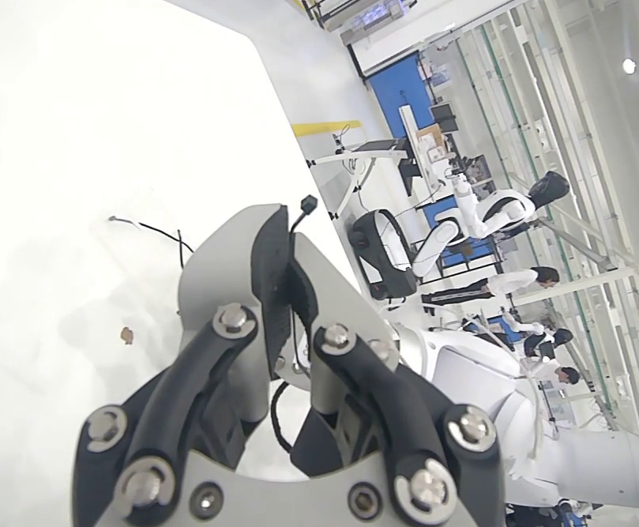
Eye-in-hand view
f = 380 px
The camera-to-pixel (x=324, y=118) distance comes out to 3.52 m.
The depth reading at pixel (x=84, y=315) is 0.26 m.
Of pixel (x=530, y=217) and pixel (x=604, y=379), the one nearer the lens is pixel (x=530, y=217).
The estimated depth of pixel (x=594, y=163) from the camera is 5.04 m.
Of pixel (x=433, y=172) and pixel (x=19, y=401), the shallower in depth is pixel (x=19, y=401).
